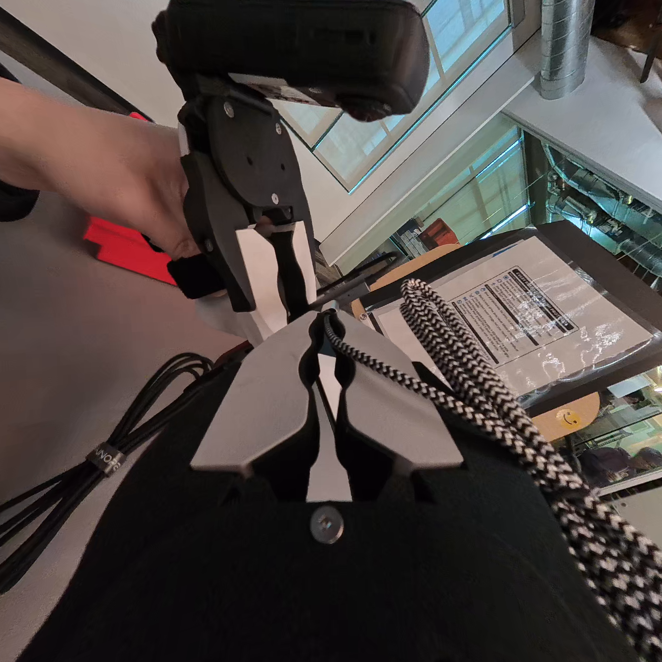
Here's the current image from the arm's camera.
The depth of point column 120, row 283 is 33 cm.
The nearer to the camera, of point column 181, row 520 and point column 579, row 72, is point column 181, row 520.
Between point column 237, row 258 and point column 654, row 284, the one closer to the camera is point column 237, row 258.
Going straight from point column 237, row 258 to point column 179, row 104 covers 290 cm.
